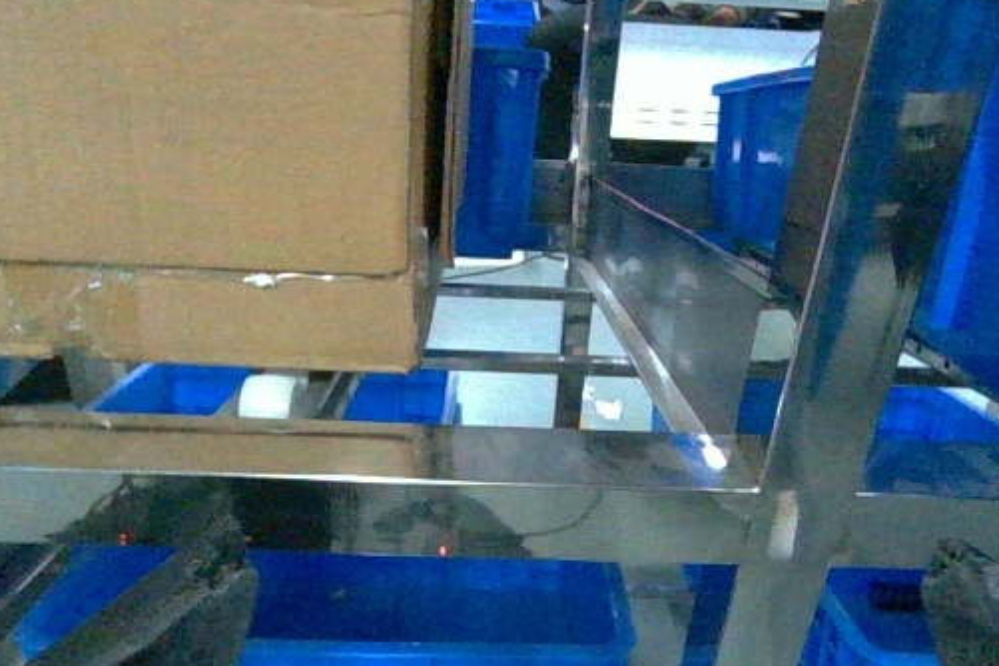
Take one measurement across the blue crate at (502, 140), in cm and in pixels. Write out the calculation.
True span ≈ 18.9 cm
Edge pixels: (491, 256), (511, 49)
Span in pixels = sqrt((511 - 491)^2 + (256 - 49)^2) = 208 px
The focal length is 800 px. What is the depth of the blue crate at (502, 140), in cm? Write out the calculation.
Depth = focal length * true span / span in pixels = 800 * 18.9 / 208 = 72.7 cm
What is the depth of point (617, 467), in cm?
30.9
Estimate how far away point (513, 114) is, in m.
0.700
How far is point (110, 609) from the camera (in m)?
0.080
